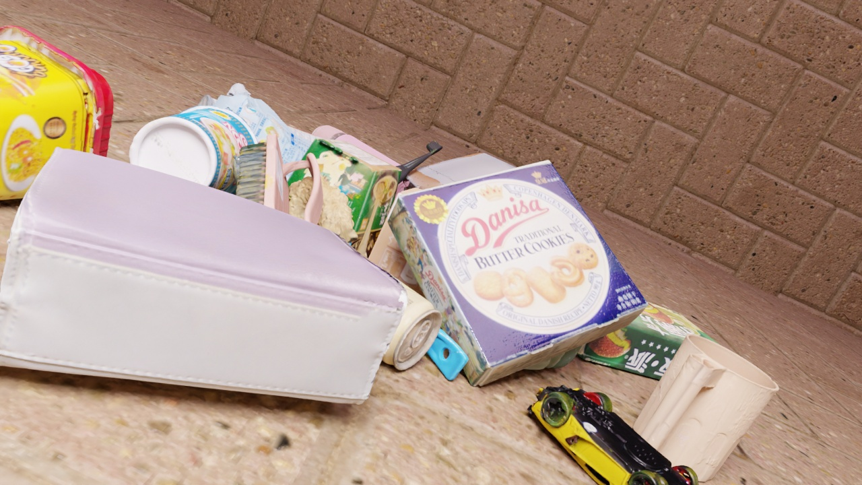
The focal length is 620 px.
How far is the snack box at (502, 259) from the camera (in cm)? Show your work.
Edges: (468, 179), (566, 365)
Physical size across the line of sight ≈ 19.5 cm
Size in the image = √((566 − 468)² + (365 − 179)²) = 210 px
Depth = focal length × physical size ÷ size in the image = 620 × 19.5 ÷ 210 = 57.6 cm
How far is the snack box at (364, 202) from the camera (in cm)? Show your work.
Edges: (306, 153), (396, 195)
Physical size across the line of sight ≈ 10.9 cm
Size in the image = √((396 − 306)² + (195 − 153)²) = 99 px
Depth = focal length × physical size ÷ size in the image = 620 × 10.9 ÷ 99 = 68.3 cm
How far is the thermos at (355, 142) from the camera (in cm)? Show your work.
Edges: (320, 125), (408, 184)
Physical size across the line of sight ≈ 17.3 cm
Size in the image = √((408 − 320)² + (184 − 125)²) = 106 px
Depth = focal length × physical size ÷ size in the image = 620 × 17.3 ÷ 106 = 101.2 cm
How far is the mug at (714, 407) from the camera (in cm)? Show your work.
Edges: (738, 354), (663, 455)
Physical size across the line of sight ≈ 11.0 cm
Size in the image = √((738 − 663)² + (455 − 354)²) = 126 px
Depth = focal length × physical size ÷ size in the image = 620 × 11.0 ÷ 126 = 54.1 cm
